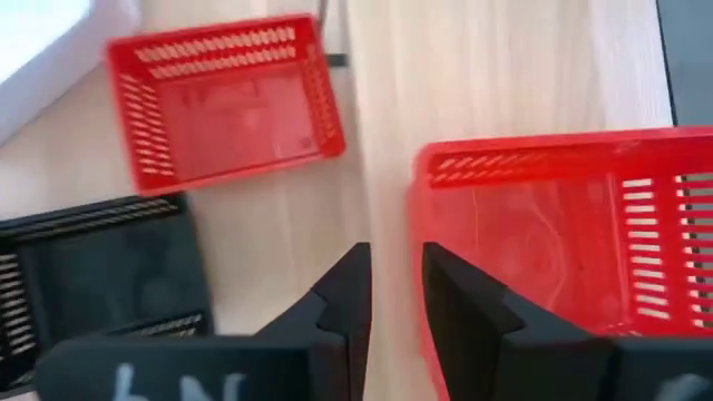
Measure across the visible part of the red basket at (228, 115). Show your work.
Physical span ≈ 14.9 cm
Edge pixels: (122, 120), (328, 75)
Span in pixels = √((328 − 122)² + (120 − 75)²) = 211 px
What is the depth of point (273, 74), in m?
0.32
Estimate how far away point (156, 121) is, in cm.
29.2
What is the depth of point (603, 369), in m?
0.04
